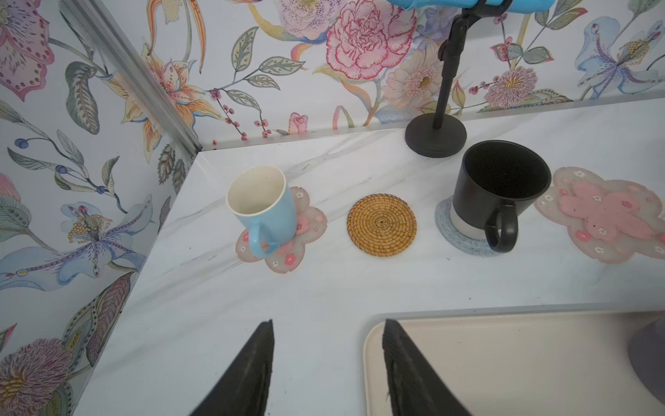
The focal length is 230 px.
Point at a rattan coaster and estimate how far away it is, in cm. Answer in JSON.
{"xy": [382, 226], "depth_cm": 36.8}
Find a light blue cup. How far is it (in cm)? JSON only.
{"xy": [259, 200], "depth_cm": 36.6}
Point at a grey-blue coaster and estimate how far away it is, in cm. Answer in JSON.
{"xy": [476, 247], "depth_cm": 32.7}
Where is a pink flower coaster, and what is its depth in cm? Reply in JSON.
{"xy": [573, 205], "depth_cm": 34.3}
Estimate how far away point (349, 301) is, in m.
0.32
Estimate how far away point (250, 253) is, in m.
0.38
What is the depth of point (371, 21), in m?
0.40
